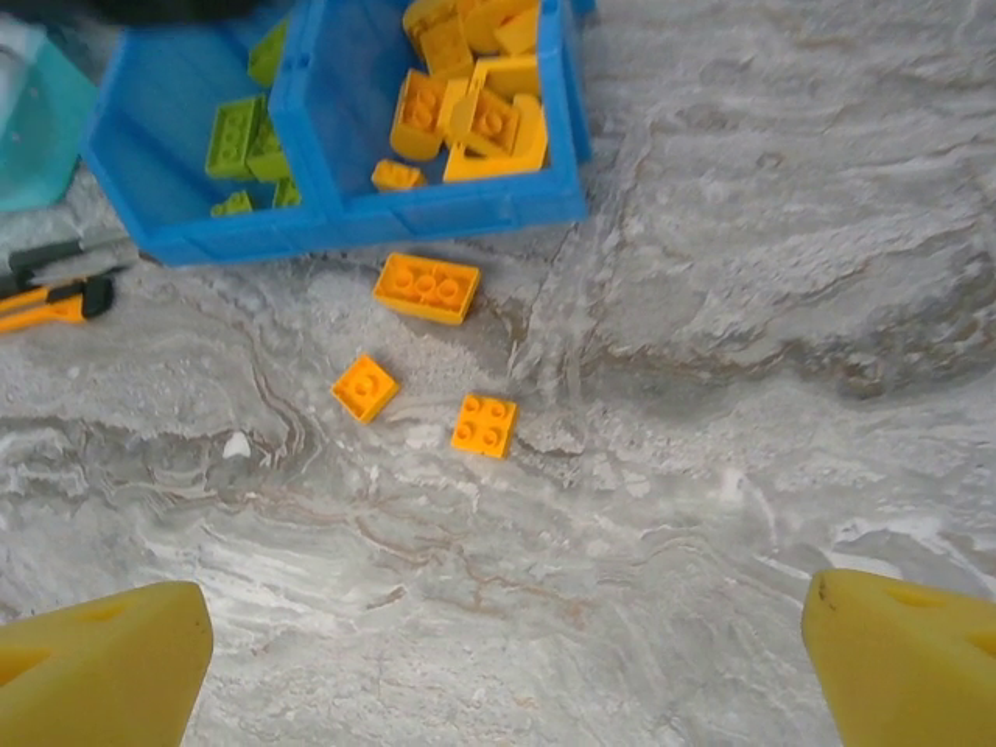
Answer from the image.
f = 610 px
For the fingers to line up with the blue bin @ (x=347, y=50), the hand should shift 9 cm left.
The depth of the blue bin @ (x=347, y=50) is 37 cm.
